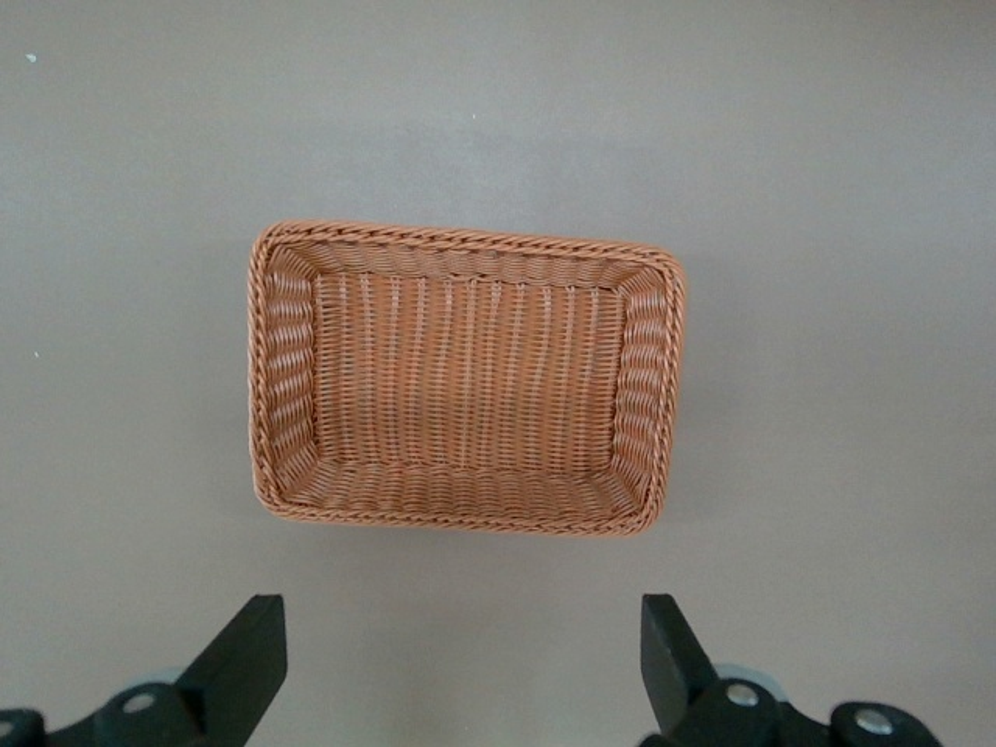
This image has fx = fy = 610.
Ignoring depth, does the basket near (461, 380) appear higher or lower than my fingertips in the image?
higher
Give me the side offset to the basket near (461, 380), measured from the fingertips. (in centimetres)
2.7 to the left
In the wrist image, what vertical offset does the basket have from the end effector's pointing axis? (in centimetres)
2.9 up
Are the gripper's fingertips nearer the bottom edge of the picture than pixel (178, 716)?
no
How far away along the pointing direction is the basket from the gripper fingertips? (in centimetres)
38.1
